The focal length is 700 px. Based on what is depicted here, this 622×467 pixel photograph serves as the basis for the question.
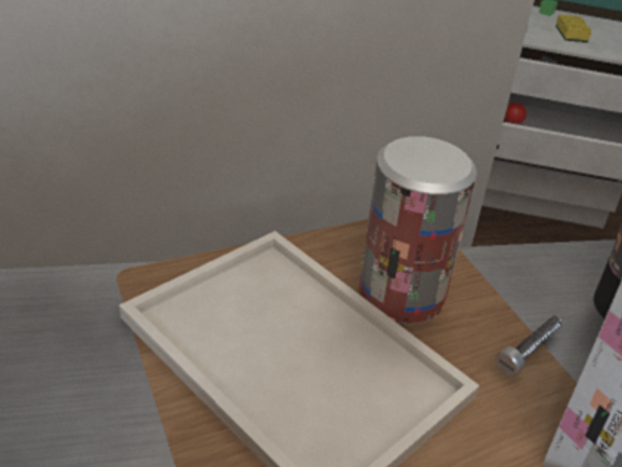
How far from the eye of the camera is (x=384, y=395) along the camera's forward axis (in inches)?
17.59

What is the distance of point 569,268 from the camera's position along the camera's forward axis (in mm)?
565

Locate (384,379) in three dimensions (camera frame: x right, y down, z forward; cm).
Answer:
(4.9, 9.5, 45.7)

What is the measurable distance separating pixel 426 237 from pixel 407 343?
0.255 ft

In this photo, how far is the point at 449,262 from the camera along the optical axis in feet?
1.554

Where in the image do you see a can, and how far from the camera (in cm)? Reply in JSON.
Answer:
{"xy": [415, 226], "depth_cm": 44.4}

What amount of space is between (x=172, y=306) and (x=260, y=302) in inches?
2.37

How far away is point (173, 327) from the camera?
1.591ft

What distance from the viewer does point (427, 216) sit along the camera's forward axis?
438 millimetres

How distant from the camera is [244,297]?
0.511m

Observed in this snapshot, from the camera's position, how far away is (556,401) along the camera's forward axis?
1.484 ft

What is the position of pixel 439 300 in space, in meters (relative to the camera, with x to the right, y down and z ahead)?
(0.092, 0.048, 0.494)

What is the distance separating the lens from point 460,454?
417 mm

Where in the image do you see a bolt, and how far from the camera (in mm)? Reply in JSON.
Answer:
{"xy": [516, 356], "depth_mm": 457}
